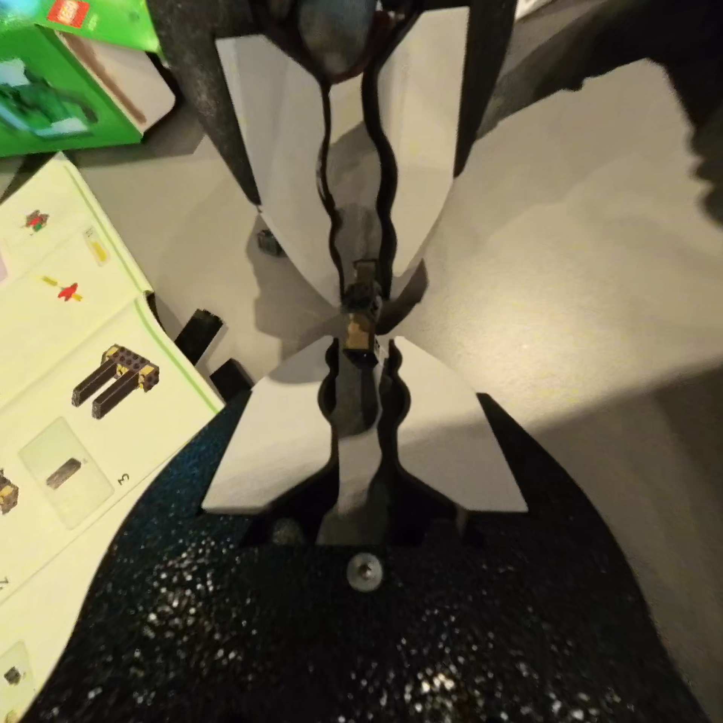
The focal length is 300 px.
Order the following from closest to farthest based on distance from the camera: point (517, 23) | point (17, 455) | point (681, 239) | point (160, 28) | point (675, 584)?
1. point (160, 28)
2. point (675, 584)
3. point (681, 239)
4. point (17, 455)
5. point (517, 23)

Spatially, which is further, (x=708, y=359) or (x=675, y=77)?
(x=675, y=77)

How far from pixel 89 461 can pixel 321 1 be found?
224mm

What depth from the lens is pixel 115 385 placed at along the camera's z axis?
171 mm

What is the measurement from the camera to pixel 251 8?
0.077 meters

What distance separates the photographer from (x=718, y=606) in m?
0.107

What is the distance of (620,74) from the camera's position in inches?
7.17

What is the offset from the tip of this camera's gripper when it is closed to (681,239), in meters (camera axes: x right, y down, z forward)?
(0.155, -0.050, 0.003)

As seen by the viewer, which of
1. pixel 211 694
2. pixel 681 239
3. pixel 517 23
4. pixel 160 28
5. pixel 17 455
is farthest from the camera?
pixel 517 23

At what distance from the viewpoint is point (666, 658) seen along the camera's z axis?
4.4 centimetres

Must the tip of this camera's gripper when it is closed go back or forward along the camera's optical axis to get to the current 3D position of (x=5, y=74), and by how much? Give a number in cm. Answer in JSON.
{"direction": "forward", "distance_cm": 7.3}

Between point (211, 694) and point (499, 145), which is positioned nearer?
point (211, 694)

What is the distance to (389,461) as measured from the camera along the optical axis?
0.470 feet

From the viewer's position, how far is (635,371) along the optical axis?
13.4cm

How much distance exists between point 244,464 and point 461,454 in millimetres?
53

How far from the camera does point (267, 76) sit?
8.6 cm

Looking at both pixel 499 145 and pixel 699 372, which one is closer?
pixel 699 372

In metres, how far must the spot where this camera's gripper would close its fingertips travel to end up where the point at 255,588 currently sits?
0.107

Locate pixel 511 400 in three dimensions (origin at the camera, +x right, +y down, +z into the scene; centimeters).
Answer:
(7.0, 1.8, 14.1)

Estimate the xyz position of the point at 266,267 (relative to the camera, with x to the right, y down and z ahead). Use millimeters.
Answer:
(-60, -60, 193)

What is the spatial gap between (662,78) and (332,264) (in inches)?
9.02

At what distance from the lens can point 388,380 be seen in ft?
0.509

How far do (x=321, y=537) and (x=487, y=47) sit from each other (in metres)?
0.187

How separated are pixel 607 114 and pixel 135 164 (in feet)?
1.119

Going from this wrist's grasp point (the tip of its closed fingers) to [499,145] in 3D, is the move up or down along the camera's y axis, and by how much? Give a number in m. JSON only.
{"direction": "up", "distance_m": 0.123}

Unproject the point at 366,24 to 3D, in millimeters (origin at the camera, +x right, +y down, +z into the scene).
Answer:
(2, -104, 94)

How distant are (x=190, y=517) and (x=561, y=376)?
151 millimetres
